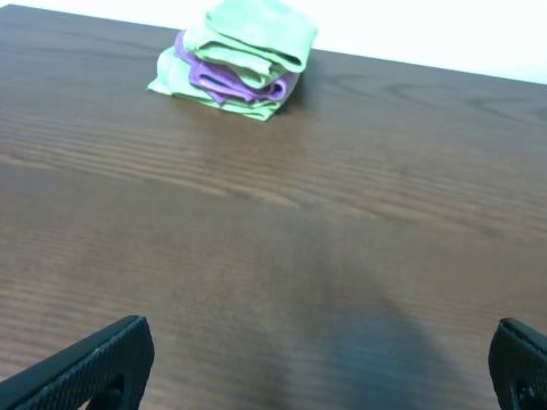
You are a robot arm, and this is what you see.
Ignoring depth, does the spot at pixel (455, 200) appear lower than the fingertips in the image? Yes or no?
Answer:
no
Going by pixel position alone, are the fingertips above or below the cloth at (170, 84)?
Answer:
below
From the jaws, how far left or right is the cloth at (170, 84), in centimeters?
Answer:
left: 17.0cm
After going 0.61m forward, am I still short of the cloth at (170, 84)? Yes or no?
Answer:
no
